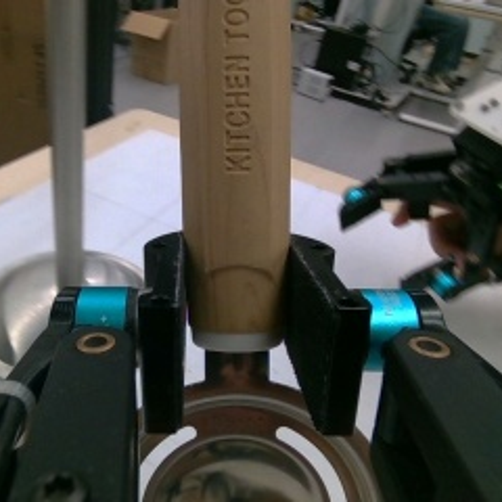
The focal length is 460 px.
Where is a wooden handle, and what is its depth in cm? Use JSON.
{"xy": [235, 63], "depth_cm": 8.5}
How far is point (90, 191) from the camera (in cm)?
48.8
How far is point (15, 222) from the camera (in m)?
0.423
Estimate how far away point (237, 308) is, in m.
0.085
